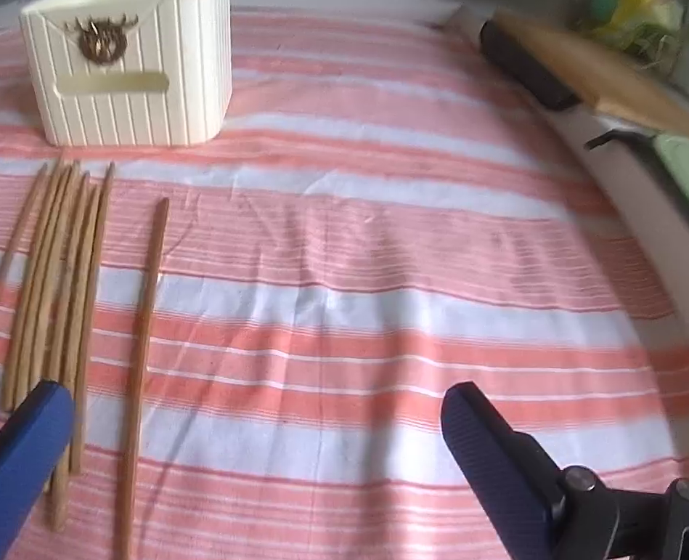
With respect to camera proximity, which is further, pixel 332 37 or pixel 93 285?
pixel 332 37

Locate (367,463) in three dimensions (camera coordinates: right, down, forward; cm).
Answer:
(1.3, 7.9, 18.3)

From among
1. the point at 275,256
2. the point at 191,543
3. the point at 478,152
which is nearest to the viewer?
the point at 191,543

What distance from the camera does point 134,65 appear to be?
0.269m

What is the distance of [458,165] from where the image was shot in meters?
0.355

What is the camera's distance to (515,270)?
28.0 centimetres

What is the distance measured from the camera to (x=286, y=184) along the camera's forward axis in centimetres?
30.6

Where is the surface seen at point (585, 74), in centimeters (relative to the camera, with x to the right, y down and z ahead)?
(27.0, -20.8, 39.2)

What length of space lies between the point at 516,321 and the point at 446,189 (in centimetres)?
12.2

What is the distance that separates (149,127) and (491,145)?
0.301m

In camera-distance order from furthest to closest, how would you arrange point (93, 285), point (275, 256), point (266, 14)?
point (266, 14)
point (275, 256)
point (93, 285)

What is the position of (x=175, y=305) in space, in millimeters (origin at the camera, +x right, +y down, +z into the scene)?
(-89, 14, 225)

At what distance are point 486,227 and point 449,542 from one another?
0.689 ft

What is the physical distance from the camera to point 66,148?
308mm

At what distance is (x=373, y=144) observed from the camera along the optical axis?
1.170ft

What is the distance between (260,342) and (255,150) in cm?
17.4

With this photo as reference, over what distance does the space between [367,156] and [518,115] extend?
231 mm

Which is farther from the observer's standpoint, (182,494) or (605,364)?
(605,364)

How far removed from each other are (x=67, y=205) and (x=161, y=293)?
105 millimetres

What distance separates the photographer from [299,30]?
1.851 feet

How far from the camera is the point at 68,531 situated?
135 millimetres

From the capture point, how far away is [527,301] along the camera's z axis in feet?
0.862
